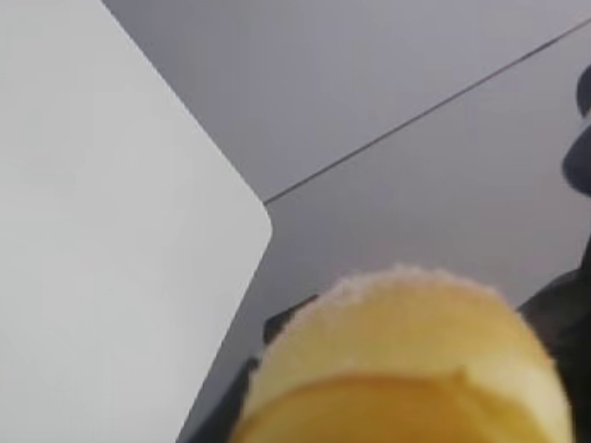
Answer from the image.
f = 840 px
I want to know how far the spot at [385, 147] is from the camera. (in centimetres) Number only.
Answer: 101.0
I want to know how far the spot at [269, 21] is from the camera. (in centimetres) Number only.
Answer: 95.2
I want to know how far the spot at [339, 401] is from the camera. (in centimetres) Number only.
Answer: 7.2
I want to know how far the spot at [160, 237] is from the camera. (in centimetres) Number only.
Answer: 63.1
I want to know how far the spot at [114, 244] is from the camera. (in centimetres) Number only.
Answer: 58.9
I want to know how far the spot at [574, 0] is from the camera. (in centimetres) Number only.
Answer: 86.4
